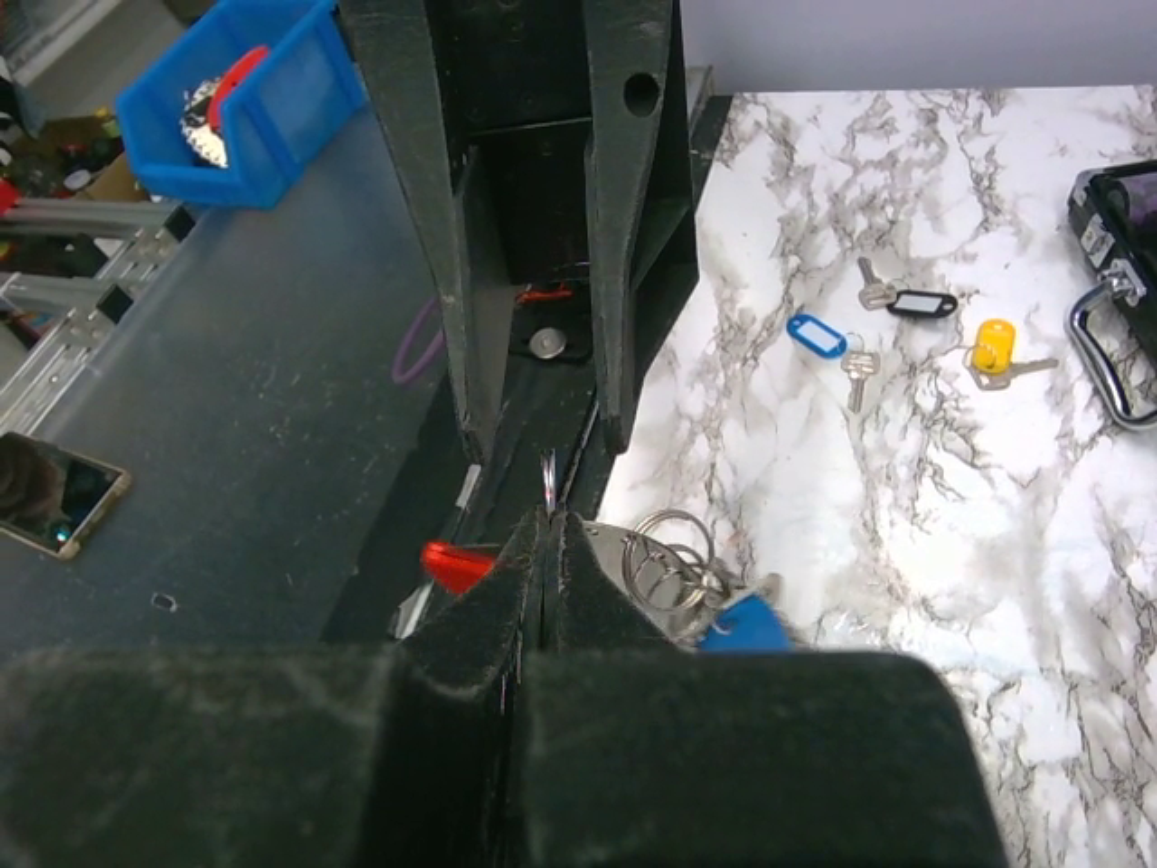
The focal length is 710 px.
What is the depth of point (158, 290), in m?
0.713
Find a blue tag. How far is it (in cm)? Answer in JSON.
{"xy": [814, 333], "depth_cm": 50.8}
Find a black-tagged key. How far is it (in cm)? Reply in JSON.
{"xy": [922, 306], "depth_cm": 49.1}
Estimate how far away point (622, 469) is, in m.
0.483
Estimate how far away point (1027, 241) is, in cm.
51.5
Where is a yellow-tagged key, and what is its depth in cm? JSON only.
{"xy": [998, 333], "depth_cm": 47.2}
